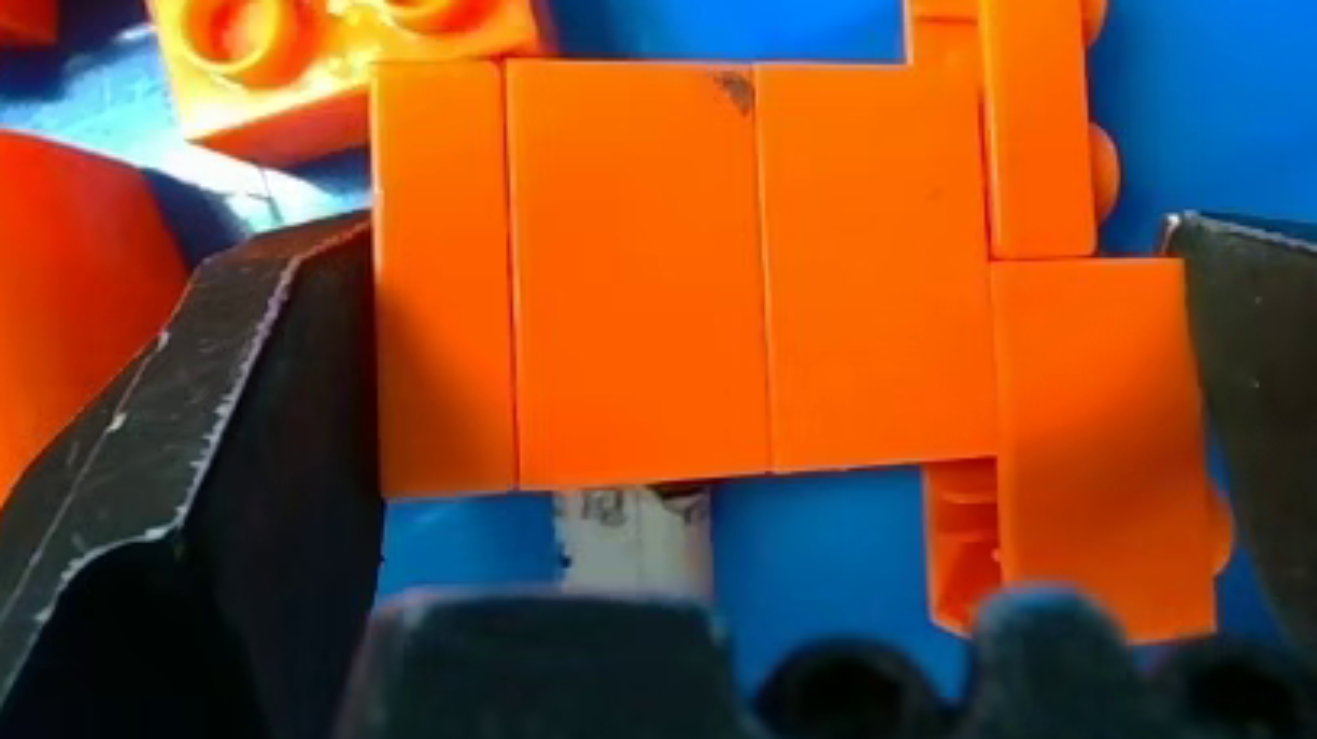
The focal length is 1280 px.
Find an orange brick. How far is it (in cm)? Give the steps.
Location: (637, 256)
Opposite edges: (630, 65), (645, 481)
Apparent size = √((645 − 630)² + (481 − 65)²) = 416 px
True size ≈ 3.1 cm
Distance from the camera = focal length × true size / apparent size = 1280 × 3.1 / 416 = 9.5 cm
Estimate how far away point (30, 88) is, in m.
0.116
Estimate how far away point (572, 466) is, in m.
0.093
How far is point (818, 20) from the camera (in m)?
0.118
